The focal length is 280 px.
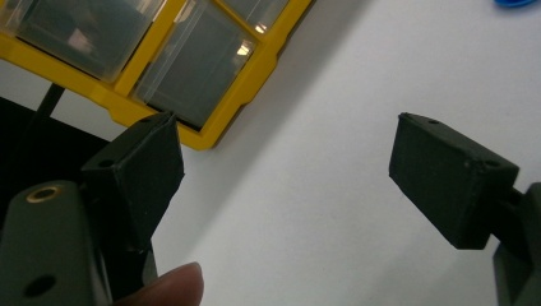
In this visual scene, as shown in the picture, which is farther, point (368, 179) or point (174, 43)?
point (174, 43)

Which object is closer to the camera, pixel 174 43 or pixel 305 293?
pixel 305 293

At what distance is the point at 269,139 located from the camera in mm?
259

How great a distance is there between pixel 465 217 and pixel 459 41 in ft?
0.48

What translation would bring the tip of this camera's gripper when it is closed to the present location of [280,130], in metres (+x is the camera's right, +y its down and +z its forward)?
(0.004, -0.016, 0.148)

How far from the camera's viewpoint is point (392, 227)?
154mm

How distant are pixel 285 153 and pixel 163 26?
154 mm

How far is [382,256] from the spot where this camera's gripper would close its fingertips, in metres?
0.10

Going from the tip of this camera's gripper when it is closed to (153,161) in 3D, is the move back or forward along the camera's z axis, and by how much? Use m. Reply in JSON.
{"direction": "back", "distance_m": 0.023}

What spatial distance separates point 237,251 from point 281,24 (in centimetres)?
22.5

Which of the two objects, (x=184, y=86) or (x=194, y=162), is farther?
(x=194, y=162)

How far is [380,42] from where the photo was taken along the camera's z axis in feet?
0.70

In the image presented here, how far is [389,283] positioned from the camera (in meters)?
0.14

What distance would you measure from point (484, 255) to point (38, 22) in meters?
0.32

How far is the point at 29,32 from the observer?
0.20 m

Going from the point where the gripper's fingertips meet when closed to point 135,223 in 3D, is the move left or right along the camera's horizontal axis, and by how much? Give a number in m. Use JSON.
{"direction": "left", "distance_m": 0.041}

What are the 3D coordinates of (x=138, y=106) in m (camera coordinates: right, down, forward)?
(-0.122, -0.043, 0.255)

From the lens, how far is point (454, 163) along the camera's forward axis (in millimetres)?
75

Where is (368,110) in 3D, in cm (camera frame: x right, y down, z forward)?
(6.9, -3.1, 19.7)

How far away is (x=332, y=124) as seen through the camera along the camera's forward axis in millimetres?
215

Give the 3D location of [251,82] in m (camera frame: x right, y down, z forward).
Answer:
(-0.020, -0.076, 0.296)

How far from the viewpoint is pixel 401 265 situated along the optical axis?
144mm

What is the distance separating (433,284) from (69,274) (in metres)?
0.15

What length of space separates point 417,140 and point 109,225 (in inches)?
3.78

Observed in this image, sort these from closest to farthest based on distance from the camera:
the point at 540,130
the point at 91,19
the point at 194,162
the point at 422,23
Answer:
the point at 540,130, the point at 422,23, the point at 91,19, the point at 194,162

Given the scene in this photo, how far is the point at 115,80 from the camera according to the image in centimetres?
24.7

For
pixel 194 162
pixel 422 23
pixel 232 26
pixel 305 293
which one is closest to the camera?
pixel 305 293
